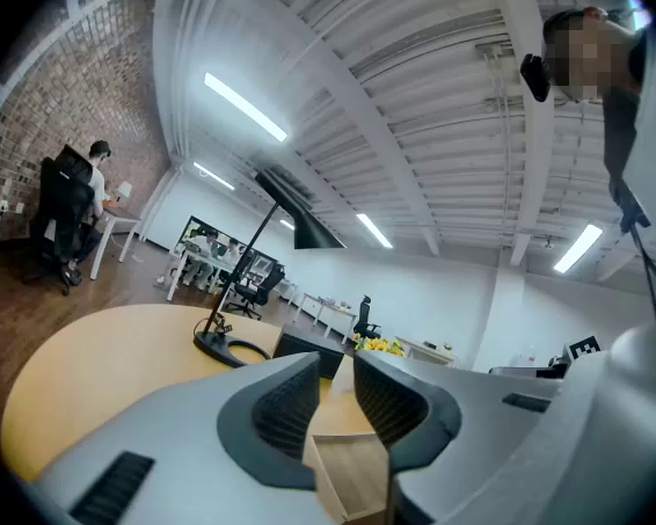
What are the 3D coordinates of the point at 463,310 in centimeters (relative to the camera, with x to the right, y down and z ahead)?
(252.7, 91.5, 271.2)

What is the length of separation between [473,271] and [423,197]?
6.095 ft

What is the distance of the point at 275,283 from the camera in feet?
10.334

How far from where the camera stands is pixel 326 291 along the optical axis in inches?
202.01

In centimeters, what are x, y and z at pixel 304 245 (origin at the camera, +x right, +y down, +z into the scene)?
(-6.2, -4.6, 45.6)

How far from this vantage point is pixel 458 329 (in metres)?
2.633

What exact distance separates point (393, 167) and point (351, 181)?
115.6 cm

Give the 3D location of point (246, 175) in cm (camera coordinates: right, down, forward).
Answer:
(-200.1, -209.3, 381.1)

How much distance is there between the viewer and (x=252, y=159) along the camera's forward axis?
347.7cm

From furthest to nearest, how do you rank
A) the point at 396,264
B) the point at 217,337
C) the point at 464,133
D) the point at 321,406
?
the point at 396,264 → the point at 464,133 → the point at 217,337 → the point at 321,406

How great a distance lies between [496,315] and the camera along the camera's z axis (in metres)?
2.076

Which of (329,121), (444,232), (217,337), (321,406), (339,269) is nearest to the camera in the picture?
(321,406)

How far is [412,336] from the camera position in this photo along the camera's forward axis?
3186 millimetres

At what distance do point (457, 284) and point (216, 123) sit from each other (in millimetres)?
5739

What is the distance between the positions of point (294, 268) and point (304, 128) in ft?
12.773

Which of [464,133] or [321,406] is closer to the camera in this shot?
[321,406]

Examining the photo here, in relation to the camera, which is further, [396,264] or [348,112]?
[396,264]

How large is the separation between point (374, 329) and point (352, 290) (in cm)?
124.4

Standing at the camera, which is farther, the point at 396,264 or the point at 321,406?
the point at 396,264

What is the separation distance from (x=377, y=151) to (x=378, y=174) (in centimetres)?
79.6

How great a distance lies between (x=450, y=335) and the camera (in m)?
2.697

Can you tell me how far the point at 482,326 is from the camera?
235.9cm

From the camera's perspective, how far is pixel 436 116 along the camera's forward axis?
4.272 ft
